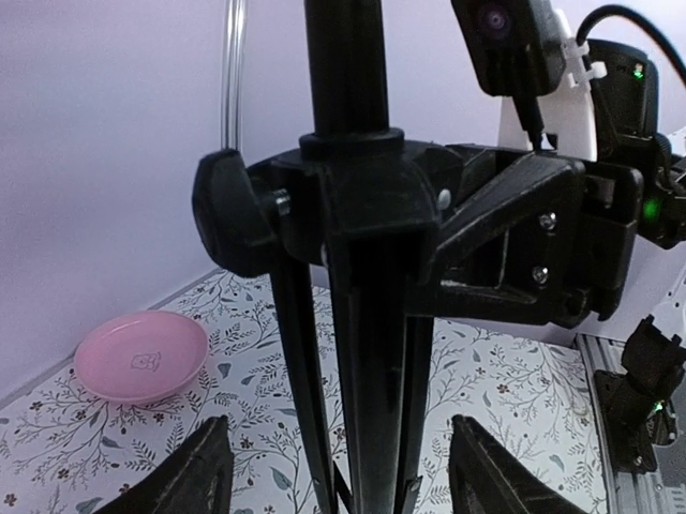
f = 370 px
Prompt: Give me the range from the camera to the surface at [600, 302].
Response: around 12.4 cm

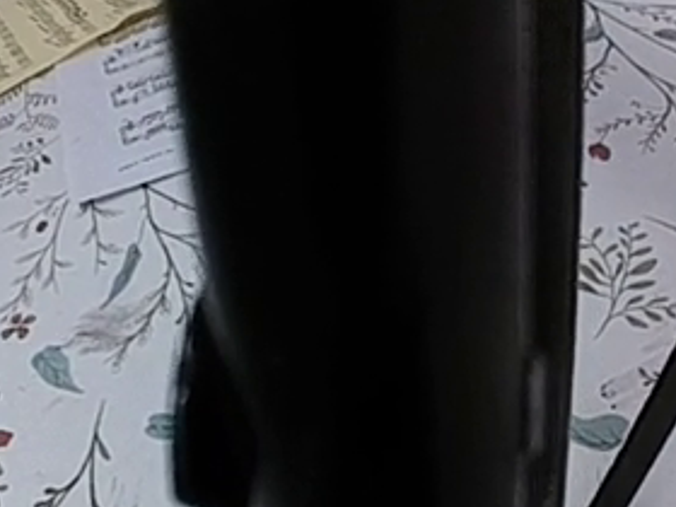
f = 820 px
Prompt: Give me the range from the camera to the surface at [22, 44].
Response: around 52.6 cm

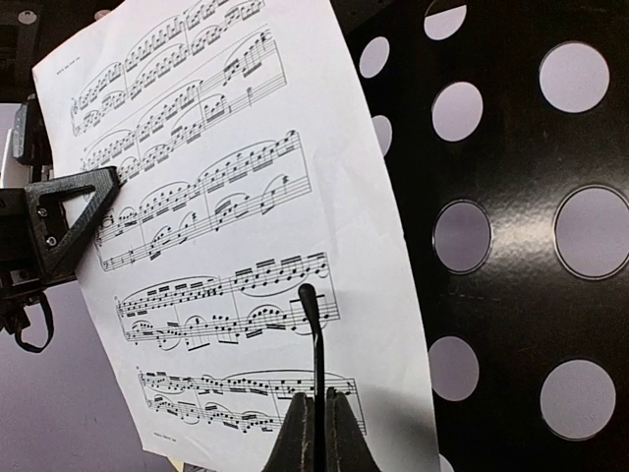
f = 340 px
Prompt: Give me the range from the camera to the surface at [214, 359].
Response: around 16.1 cm

